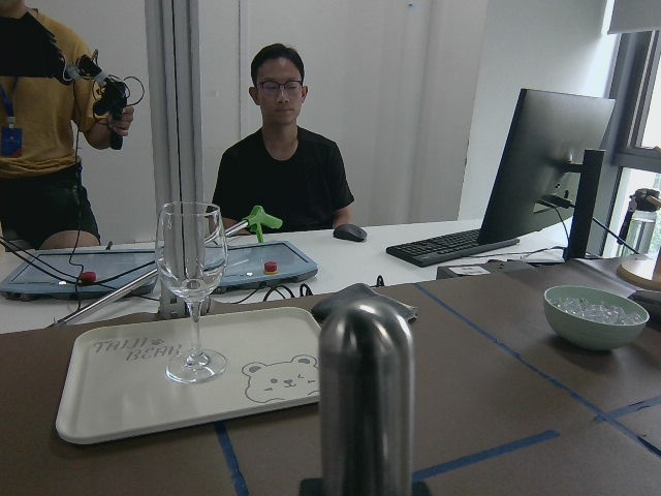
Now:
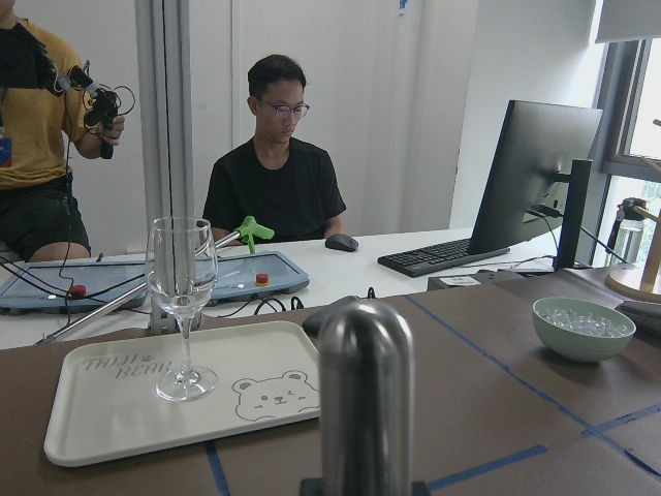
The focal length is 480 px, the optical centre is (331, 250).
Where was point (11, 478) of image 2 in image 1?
[24, 456]
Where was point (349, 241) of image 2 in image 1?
[357, 231]
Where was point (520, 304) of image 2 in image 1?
[530, 292]
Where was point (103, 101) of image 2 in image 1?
[112, 91]
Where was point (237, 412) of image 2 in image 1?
[246, 395]
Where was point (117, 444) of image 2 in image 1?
[128, 424]
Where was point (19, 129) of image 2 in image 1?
[29, 119]
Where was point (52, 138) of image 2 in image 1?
[61, 128]
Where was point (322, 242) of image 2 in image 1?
[331, 232]
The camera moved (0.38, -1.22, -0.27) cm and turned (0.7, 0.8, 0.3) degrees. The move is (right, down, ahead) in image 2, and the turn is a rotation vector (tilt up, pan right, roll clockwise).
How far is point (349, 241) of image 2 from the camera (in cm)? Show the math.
Same point in image 1: (357, 231)
Lens distortion: small
Without the rotation = (357, 231) rotated by (-0.7, -0.8, -0.3) degrees = (350, 237)
Disparity in y = 237 − 241 = -4 px, too small to triangulate
Estimated depth ≈ 149.3 cm
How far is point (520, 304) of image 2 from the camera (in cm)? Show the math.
Same point in image 1: (530, 292)
Lens distortion: small
Without the rotation = (530, 292) rotated by (-0.7, -0.8, -0.3) degrees = (523, 297)
Disparity in y = 297 − 304 = -7 px, too small to triangulate
Estimated depth ≈ 86.3 cm
